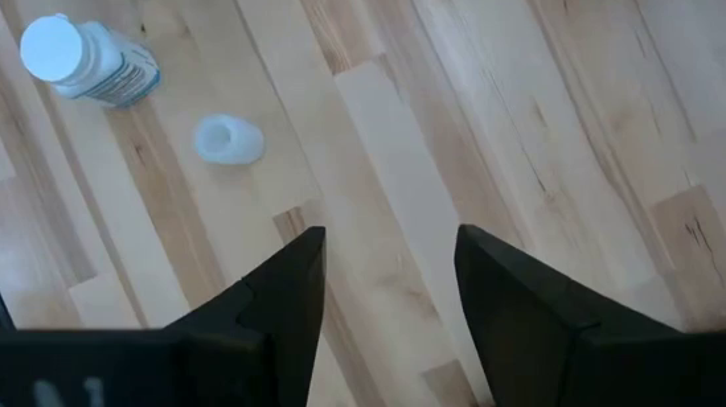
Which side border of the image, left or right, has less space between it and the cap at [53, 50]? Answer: left
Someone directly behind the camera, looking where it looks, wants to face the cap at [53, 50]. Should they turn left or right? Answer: left
